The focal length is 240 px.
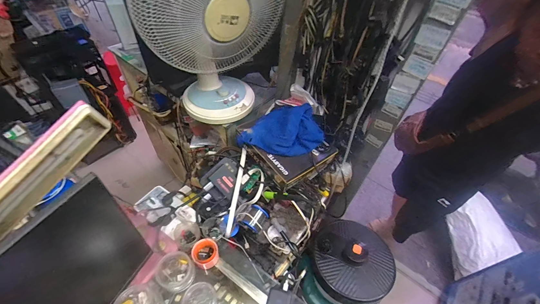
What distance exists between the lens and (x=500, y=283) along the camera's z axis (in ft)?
3.415

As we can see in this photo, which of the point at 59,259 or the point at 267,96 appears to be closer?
the point at 59,259

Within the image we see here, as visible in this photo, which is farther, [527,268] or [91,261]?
[527,268]

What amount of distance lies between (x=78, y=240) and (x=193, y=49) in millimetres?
582

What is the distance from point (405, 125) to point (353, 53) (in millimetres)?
774

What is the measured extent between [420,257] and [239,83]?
1720 mm

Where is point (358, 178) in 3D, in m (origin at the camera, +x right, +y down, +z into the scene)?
(0.346, 0.103, 0.948)

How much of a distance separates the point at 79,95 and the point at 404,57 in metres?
2.069

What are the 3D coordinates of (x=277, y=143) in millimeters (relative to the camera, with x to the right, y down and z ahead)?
(25, -27, 751)

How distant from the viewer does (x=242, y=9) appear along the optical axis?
632 mm

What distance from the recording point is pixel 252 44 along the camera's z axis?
2.749ft

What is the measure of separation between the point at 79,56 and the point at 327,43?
5.949ft

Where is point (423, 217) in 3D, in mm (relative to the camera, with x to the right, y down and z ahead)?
(1065, 454, 1678)

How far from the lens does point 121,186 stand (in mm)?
1627

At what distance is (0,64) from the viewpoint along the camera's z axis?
57.16 inches

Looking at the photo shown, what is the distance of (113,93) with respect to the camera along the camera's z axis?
1933 millimetres

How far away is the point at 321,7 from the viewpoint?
723 mm

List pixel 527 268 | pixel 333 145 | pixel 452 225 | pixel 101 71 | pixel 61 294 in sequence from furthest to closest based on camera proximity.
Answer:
pixel 101 71, pixel 452 225, pixel 527 268, pixel 333 145, pixel 61 294

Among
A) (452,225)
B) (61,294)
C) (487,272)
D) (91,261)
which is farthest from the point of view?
(452,225)

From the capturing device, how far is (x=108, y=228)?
0.658 meters

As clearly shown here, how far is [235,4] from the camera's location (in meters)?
0.613

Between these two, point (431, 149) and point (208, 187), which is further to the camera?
point (431, 149)

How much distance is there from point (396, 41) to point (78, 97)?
81.05 inches
